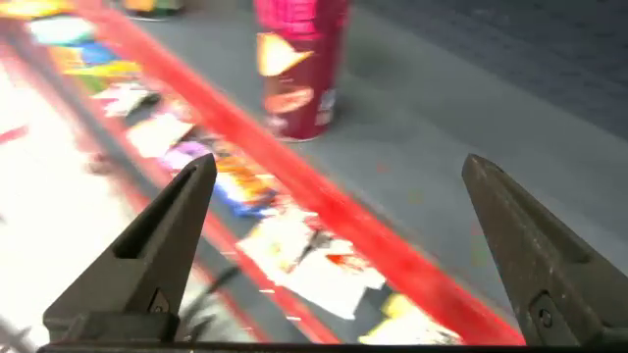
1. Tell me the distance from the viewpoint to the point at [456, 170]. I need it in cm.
31.8 centimeters
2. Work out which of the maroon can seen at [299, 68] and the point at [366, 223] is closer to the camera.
the maroon can seen at [299, 68]
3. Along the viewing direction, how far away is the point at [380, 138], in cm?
33.0 centimeters
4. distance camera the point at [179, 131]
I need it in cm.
82.5 centimeters
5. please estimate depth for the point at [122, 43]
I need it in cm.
41.5 centimeters
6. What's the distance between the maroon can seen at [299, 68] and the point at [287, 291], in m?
0.513 meters
